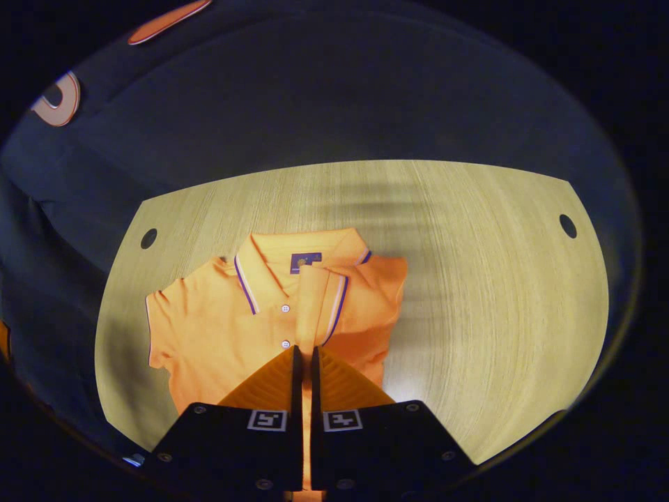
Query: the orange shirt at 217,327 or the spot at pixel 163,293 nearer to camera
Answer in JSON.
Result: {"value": "orange shirt at 217,327"}
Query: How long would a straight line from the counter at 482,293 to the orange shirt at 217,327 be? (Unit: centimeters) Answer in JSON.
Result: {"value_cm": 35.1}
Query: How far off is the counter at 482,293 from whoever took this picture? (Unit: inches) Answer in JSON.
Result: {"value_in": 9.5}
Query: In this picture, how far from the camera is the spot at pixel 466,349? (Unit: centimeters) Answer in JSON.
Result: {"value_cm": 21.0}
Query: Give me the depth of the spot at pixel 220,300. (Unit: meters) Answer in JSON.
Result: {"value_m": 0.268}
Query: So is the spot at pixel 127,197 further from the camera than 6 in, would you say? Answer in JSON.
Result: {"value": true}
